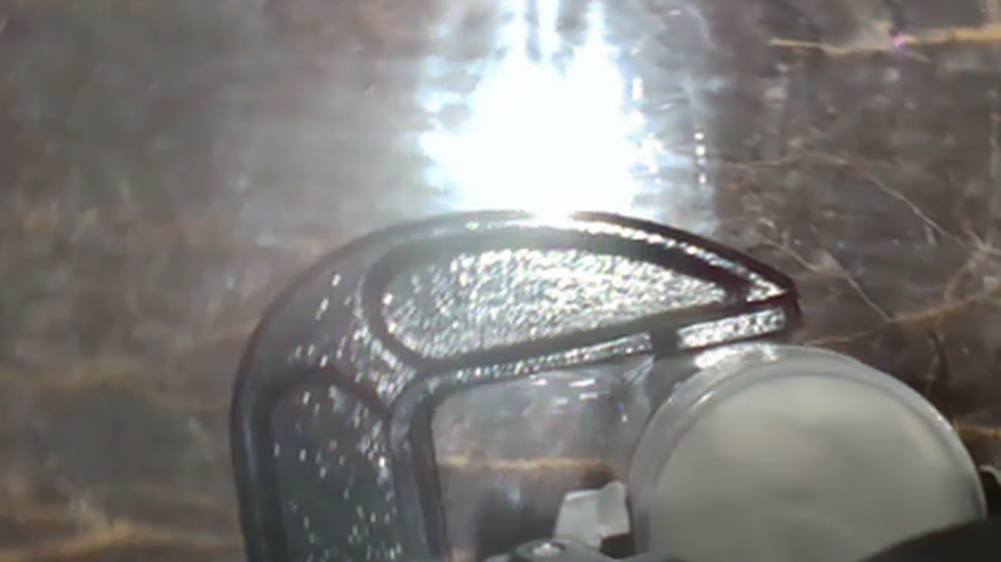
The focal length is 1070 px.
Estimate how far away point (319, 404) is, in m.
0.257
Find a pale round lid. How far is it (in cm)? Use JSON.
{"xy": [802, 463], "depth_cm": 20.3}
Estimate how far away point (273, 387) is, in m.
0.256
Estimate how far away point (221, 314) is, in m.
0.271
